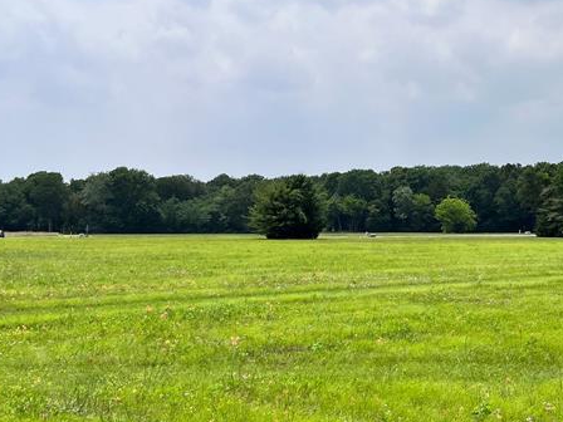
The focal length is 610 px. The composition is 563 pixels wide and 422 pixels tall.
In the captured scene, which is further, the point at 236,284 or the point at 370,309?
the point at 236,284

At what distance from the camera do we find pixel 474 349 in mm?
12819

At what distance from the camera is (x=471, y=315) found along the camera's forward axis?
55.0 ft

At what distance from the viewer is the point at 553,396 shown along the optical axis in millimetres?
9250

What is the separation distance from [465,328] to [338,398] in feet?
22.6

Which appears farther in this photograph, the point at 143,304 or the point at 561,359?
the point at 143,304

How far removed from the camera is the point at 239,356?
12694mm

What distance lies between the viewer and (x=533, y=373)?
36.3 feet

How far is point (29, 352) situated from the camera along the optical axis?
13.1m

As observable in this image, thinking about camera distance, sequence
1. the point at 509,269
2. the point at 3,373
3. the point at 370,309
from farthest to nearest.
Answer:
1. the point at 509,269
2. the point at 370,309
3. the point at 3,373

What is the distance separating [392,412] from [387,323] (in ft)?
23.8

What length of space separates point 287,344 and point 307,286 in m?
10.6

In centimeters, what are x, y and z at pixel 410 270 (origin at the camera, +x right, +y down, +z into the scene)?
(672, 317, 3116)

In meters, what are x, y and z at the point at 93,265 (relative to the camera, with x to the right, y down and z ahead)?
(-10.48, 3.18, 34.73)

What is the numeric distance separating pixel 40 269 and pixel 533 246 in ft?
142

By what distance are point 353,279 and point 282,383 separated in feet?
55.3

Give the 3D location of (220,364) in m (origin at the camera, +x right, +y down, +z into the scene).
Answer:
(-1.17, 3.07, 12.01)

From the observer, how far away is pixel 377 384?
10.0 m

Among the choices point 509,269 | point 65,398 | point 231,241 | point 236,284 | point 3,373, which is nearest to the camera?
point 65,398

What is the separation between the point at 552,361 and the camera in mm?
12151

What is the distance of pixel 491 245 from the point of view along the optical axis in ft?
197

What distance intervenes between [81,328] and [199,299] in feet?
18.5
